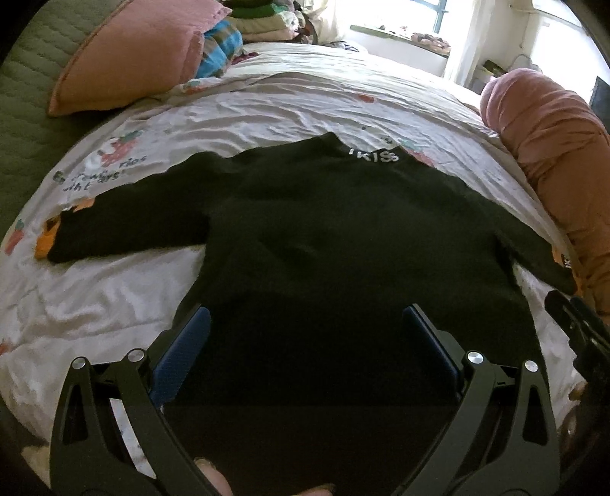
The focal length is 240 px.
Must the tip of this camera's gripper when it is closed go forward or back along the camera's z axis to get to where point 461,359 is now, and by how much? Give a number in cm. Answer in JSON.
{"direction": "back", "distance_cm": 6.7}

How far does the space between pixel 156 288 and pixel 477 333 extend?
33.5cm

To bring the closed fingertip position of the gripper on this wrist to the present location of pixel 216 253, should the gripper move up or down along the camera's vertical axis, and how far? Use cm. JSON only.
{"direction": "up", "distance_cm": 2.5}

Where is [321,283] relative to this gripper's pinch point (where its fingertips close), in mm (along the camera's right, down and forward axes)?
(16, 2, 82)

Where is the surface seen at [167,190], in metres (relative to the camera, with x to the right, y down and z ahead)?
(-0.180, -0.070, 0.267)

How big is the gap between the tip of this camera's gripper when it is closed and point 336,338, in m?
0.071

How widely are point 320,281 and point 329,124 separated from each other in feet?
1.106

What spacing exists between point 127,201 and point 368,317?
0.331 metres

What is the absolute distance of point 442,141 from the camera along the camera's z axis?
45.4 cm

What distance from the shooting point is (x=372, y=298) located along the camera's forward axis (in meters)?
0.209

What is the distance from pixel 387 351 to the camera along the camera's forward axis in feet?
0.579

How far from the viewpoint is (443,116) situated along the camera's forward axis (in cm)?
54.8

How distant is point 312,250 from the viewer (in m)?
0.237

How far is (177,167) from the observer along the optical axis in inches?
11.34

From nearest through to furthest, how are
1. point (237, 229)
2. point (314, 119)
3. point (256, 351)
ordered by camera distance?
point (256, 351) → point (237, 229) → point (314, 119)

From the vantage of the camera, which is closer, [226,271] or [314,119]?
[226,271]

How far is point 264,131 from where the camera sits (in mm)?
381

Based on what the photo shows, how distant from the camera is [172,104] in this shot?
43.5 centimetres

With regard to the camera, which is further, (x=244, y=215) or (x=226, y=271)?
(x=244, y=215)

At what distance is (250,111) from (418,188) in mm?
357

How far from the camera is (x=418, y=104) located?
58.6 centimetres

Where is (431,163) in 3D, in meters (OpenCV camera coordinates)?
(0.243, -0.152, 0.386)

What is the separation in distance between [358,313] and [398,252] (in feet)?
0.298

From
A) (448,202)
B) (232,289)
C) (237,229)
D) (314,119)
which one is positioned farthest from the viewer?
(314,119)

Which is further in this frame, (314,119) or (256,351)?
(314,119)

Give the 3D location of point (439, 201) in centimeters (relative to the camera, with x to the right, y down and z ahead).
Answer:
(20.5, -6.4, 31.2)

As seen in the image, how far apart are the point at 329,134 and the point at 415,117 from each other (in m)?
0.333
